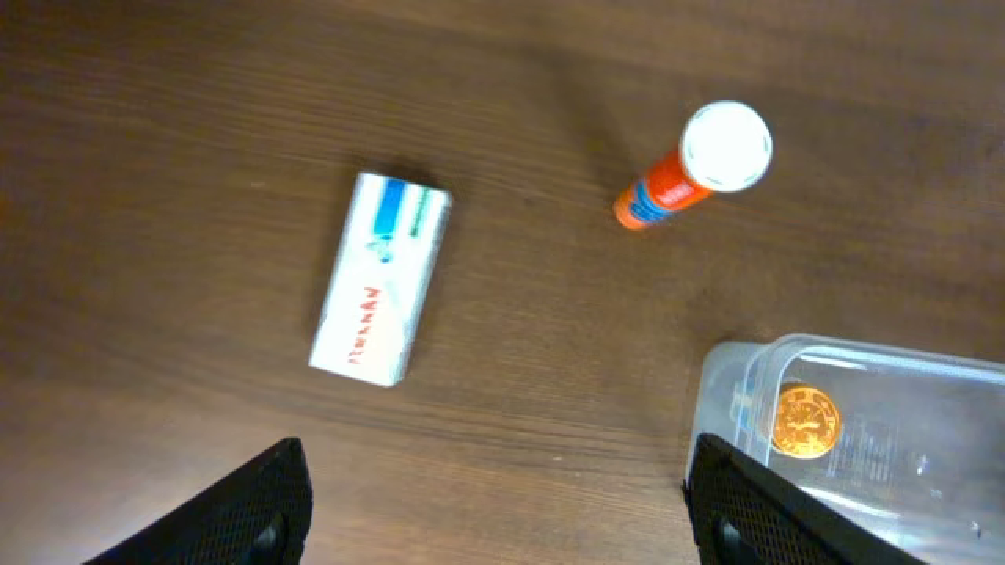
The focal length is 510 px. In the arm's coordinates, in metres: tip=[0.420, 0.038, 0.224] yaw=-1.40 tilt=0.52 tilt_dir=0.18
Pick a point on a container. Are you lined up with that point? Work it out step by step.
Container: at (908, 473)
Going straight down, the gripper lands at: (502, 360)
Error right in the image ≈ 0.263 m
Error up in the image ≈ -0.069 m
Image right, in the arm's axes = (cos(yaw), sin(yaw)) = (cos(-1.40), sin(-1.40)) = (0.170, -0.985)
Image up, in the arm's axes = (-sin(yaw), cos(yaw)) = (0.985, 0.170)
Move = error right × image right + error up × image up = 0.263 × (0.170, -0.985) + (-0.069) × (0.985, 0.170) = (-0.023, -0.271) m
Goal = tip + move = (0.420, 0.038) + (-0.023, -0.271) = (0.397, -0.233) m
Distance to move = √((-0.023)² + (-0.271)²) = 0.272 m
Lined up (within 0.02 m)? 0.272 ≥ 0.02, so no
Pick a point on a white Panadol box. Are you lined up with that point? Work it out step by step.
White Panadol box: at (399, 211)
Going straight down, the gripper lands at: (502, 360)
Error right in the image ≈ -0.063 m
Error up in the image ≈ 0.091 m
Image right, in the arm's axes = (cos(yaw), sin(yaw)) = (cos(-1.40), sin(-1.40)) = (0.170, -0.985)
Image up, in the arm's axes = (-sin(yaw), cos(yaw)) = (0.985, 0.170)
Move = error right × image right + error up × image up = -0.063 × (0.170, -0.985) + 0.091 × (0.985, 0.170) = (0.079, 0.078) m
Goal = tip + move = (0.420, 0.038) + (0.079, 0.078) = (0.499, 0.116) m
Distance to move = √(0.079² + 0.078²) = 0.111 m
Lined up (within 0.02 m)? 0.111 ≥ 0.02, so no
